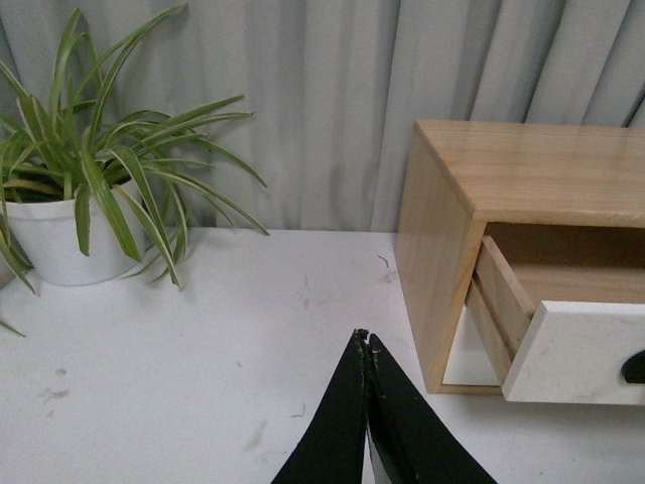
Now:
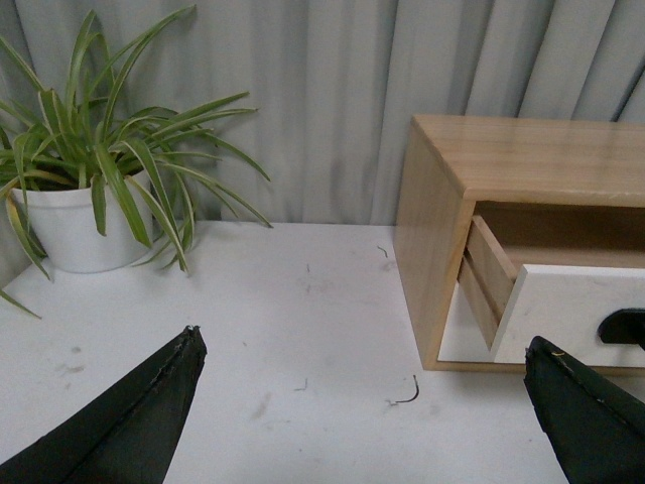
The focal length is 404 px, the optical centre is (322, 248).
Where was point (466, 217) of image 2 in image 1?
[475, 239]
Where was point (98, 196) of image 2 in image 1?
[82, 209]
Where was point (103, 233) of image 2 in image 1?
[86, 252]
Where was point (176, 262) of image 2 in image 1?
[168, 274]
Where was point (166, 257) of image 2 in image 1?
[158, 268]
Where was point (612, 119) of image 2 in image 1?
[623, 124]
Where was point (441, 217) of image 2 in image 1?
[448, 235]
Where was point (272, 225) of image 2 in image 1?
[269, 232]
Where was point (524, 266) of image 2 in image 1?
[543, 303]
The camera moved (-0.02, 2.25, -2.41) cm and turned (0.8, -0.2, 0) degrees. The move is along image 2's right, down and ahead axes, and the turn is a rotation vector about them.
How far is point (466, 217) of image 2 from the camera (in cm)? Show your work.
Match in image 1: (475, 239)
Lens distortion: small
Without the rotation = (475, 239) rotated by (-0.8, 0.2, 0) degrees = (477, 245)
Disparity in y = 245 - 217 = 28 px
Pixels from centre = 245 - 248 = -3 px
Depth = (focal length * move down - pixels from centre * move ahead) / disparity = (404 * 2.25 - (-3) * (-2.41)) / 28 = (909 - 7.23) / 28 = 901.77 / 28 = 32.2 cm
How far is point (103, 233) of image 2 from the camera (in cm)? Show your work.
Match in image 1: (86, 252)
Lens distortion: small
Without the rotation = (86, 252) rotated by (-0.8, 0.2, 0) degrees = (88, 258)
Disparity in y = 258 - 233 = 25 px
Pixels from centre = 258 - 248 = 10 px
Depth = (focal length * move down - pixels from centre * move ahead) / disparity = (404 * 2.25 - 10 * (-2.41)) / 25 = (909 - (-24.1)) / 25 = 933.1 / 25 = 37.3 cm
